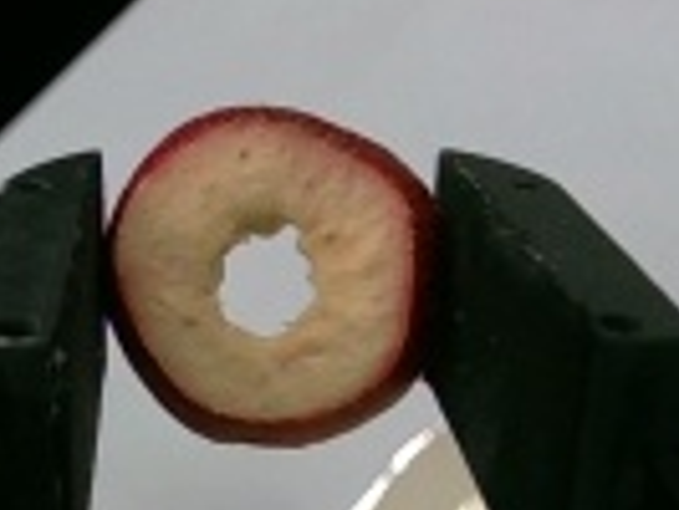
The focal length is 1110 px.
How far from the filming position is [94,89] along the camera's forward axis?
19.85 inches

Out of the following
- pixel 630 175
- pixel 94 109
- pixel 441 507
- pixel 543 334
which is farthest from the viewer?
pixel 94 109

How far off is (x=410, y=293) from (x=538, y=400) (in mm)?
18

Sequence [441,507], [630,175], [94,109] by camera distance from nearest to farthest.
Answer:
[441,507] → [630,175] → [94,109]

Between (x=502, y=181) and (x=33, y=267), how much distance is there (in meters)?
0.040

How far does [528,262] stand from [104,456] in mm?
254

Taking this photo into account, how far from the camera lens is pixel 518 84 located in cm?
35.1

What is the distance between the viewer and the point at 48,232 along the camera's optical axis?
8.7 centimetres

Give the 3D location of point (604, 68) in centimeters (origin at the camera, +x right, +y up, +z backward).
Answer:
(7.6, 5.5, -33.7)

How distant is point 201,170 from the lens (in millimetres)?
94

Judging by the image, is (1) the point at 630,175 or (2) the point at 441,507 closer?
(2) the point at 441,507

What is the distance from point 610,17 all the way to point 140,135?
0.191 m

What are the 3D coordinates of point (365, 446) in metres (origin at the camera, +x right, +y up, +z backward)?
(0.005, -0.046, -0.278)

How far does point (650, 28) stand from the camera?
0.341 meters

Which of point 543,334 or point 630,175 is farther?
point 630,175

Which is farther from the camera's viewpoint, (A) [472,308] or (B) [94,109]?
(B) [94,109]

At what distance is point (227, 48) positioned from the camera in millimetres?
464

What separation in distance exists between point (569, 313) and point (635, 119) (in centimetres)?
24.9

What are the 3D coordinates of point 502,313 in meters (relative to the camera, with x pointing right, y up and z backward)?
(0.012, -0.004, -0.088)

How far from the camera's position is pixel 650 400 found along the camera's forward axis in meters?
0.076

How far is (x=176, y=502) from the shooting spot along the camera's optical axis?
29.3 cm

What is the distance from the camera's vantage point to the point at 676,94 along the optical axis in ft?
1.033
